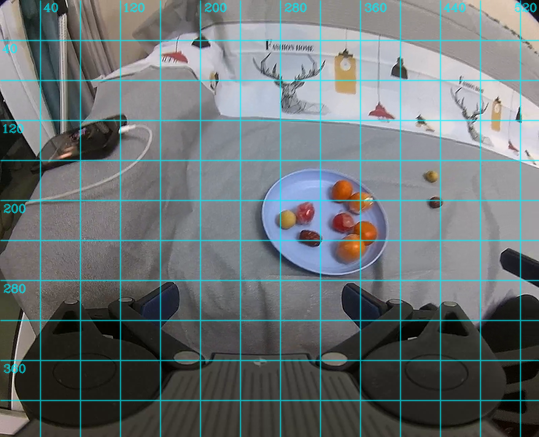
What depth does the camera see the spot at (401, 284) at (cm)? Roughly 31.7 cm
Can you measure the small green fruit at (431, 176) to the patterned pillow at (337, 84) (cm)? Roughly 34.4 cm
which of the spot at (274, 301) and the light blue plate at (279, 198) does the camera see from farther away The light blue plate at (279, 198)
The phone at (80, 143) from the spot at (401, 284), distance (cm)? Roughly 47.9 cm
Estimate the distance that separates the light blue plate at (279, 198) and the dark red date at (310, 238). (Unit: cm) Roughly 8.7 cm
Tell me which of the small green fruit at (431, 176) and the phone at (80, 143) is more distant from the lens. The small green fruit
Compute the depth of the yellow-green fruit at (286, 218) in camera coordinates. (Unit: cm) Roughly 36.3 cm
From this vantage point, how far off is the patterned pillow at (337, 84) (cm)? Roughly 57.3 cm
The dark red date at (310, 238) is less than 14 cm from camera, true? Nope
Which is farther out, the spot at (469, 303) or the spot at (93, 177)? The spot at (469, 303)
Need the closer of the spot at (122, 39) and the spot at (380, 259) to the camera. The spot at (380, 259)
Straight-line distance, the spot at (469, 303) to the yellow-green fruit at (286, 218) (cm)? Roughly 33.9 cm
